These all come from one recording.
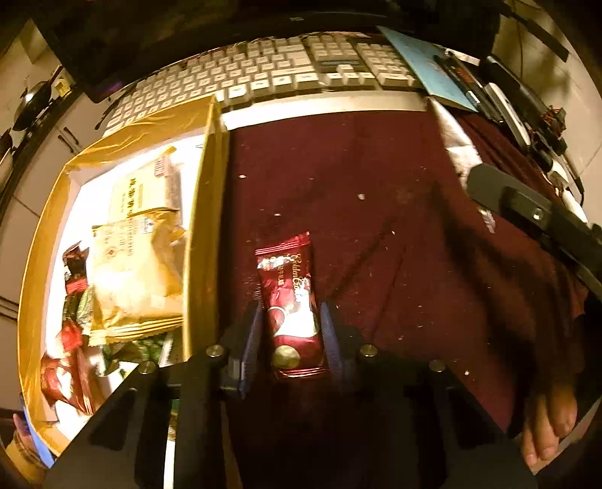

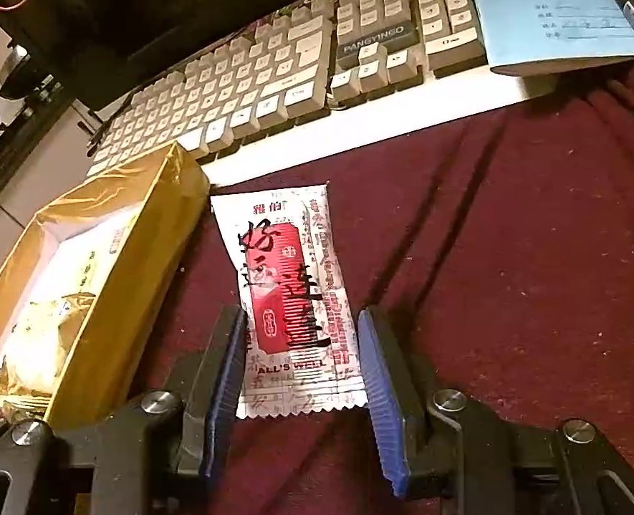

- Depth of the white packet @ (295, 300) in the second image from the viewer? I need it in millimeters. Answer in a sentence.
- Its depth is about 121 millimetres.
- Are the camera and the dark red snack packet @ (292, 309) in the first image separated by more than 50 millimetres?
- Yes
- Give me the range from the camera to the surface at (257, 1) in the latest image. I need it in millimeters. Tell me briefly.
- Close to 329 millimetres.
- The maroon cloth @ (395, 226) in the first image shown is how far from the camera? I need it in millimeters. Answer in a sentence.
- I'd estimate 137 millimetres.
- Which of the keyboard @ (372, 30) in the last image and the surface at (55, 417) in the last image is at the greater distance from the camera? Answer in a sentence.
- The keyboard @ (372, 30) in the last image lies farther out.
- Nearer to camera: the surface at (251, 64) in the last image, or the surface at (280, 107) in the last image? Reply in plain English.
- The surface at (280, 107) in the last image, by the look of it.
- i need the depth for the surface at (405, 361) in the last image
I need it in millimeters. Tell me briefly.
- About 97 millimetres.
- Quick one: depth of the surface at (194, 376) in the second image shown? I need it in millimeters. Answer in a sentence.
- The depth is 89 millimetres.
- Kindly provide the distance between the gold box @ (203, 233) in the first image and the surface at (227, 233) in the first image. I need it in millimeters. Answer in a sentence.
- It's about 25 millimetres.
